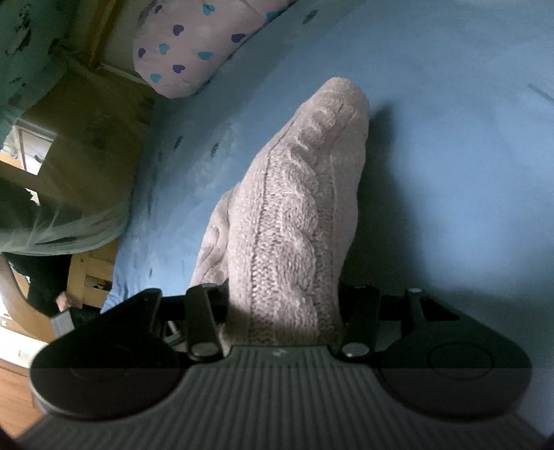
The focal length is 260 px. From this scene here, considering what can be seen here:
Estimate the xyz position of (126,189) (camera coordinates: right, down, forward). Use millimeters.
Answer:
(-736, -119, 1058)

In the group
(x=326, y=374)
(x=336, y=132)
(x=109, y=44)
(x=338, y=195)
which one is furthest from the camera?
(x=109, y=44)

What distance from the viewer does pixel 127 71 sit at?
1192 mm

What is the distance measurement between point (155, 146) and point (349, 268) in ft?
3.813

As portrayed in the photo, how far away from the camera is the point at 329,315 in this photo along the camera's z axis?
0.089 meters

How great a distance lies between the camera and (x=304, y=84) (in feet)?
1.135

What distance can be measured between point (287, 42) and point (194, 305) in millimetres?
540

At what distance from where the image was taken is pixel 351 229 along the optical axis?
0.415 ft

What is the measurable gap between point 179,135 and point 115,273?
2.098ft

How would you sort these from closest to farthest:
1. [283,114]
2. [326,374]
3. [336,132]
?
[326,374] → [336,132] → [283,114]

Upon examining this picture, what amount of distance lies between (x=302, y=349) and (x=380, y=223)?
163 millimetres

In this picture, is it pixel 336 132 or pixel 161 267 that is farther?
pixel 161 267

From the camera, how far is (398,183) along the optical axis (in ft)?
0.645

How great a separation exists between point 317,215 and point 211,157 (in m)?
0.453

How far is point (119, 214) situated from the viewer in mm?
989

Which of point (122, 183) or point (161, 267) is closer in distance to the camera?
point (161, 267)

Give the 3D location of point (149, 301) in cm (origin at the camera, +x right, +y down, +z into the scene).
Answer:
(-4.7, 3.1, 8.0)

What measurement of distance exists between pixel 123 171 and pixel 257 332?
1.275 m

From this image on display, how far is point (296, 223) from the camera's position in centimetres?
11.0

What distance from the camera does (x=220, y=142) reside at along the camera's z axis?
510 mm

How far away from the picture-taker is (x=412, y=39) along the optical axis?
0.215 metres

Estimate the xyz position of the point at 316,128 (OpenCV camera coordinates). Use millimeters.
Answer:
(21, -51, 147)

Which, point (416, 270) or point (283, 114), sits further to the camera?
point (283, 114)
